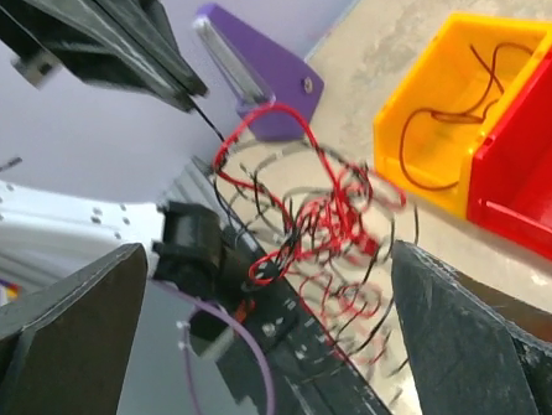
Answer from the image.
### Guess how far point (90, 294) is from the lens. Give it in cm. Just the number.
10.4

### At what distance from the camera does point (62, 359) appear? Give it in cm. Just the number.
9.0

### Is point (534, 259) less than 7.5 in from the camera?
Nope

